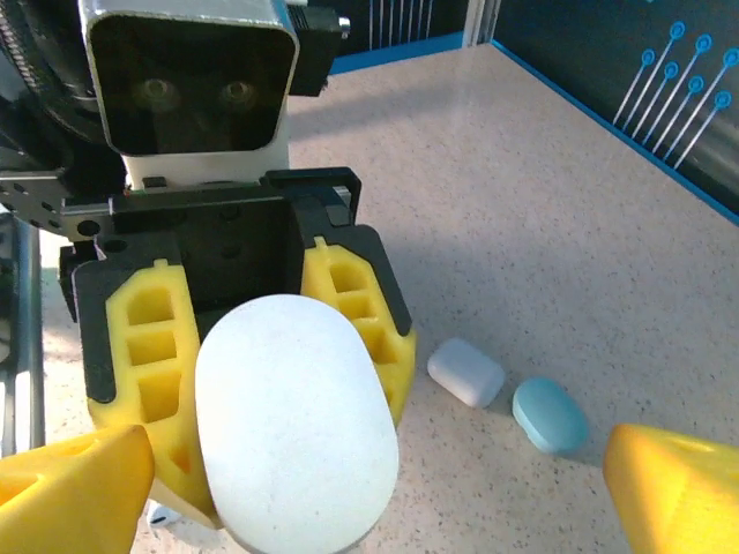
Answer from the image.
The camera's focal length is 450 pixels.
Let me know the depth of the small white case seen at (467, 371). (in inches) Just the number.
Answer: 14.3
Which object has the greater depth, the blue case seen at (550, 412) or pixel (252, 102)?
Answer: blue case seen at (550, 412)
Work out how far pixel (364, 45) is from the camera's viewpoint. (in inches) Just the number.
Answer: 29.7
